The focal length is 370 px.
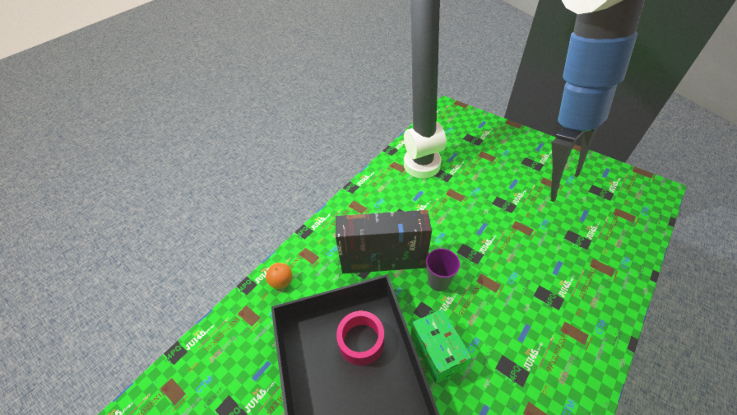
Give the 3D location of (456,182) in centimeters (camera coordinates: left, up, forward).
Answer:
(-26.2, 7.4, 108.9)

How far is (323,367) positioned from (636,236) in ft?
2.765

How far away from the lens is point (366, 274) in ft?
2.961

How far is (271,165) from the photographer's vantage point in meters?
2.378

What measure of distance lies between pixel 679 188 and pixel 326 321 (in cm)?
104.6

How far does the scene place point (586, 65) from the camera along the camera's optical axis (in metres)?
0.447

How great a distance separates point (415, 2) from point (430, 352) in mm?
735

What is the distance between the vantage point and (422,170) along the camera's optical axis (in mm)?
1079

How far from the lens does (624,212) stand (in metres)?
0.996

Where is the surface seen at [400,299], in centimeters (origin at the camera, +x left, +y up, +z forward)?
(-7.4, -21.4, 85.8)

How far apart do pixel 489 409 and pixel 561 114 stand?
55.5 centimetres

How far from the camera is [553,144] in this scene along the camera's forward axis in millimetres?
497

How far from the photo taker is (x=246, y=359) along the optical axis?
0.783 metres

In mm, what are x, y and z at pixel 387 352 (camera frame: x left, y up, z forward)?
(-39, -306, 779)

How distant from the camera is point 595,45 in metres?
0.429

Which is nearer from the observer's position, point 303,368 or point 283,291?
point 303,368

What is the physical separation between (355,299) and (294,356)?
0.588 ft

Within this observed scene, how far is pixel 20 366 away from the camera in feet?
5.287

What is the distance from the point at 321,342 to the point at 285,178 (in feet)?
5.343

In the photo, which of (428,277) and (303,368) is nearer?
(303,368)

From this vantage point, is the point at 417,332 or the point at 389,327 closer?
the point at 417,332
